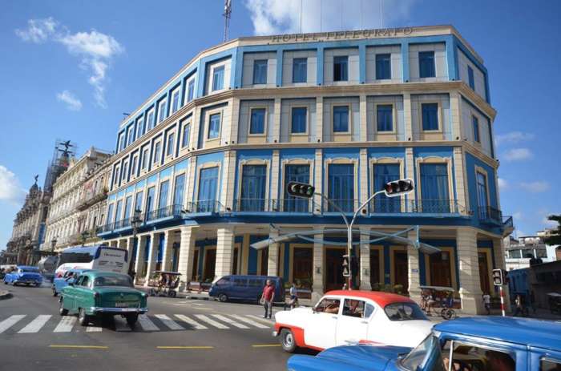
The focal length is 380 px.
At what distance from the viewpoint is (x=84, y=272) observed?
42.7 ft

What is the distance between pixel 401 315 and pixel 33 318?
39.2 ft

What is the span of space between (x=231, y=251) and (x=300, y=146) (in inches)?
370

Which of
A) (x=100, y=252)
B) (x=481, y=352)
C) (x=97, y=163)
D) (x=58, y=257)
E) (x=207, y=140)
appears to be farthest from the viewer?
(x=97, y=163)

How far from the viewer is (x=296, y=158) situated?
95.4ft

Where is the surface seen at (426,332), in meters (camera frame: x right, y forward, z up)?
(2.77, 7.30, -2.80)

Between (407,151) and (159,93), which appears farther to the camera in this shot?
(159,93)

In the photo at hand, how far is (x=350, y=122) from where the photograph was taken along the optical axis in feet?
95.1

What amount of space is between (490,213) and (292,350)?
79.9ft

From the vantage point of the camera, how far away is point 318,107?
29547 millimetres

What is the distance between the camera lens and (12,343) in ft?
29.1

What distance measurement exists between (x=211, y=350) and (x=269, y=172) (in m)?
20.8

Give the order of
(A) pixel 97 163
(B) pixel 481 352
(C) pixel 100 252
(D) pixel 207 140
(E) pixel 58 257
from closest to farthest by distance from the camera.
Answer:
(B) pixel 481 352 < (C) pixel 100 252 < (D) pixel 207 140 < (E) pixel 58 257 < (A) pixel 97 163

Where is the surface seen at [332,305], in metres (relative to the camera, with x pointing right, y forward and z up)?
(1.16, 8.49, -2.65)

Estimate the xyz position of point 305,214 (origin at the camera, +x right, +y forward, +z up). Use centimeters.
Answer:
(180, 2741, -205)

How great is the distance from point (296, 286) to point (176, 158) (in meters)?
15.9

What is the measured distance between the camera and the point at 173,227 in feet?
106

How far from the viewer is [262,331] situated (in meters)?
12.9

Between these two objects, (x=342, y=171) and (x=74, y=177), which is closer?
(x=342, y=171)

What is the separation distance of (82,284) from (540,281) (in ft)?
145

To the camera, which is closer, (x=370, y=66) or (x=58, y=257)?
(x=370, y=66)

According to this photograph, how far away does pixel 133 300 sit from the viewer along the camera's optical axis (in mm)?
11688

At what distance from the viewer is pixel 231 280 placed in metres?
25.9
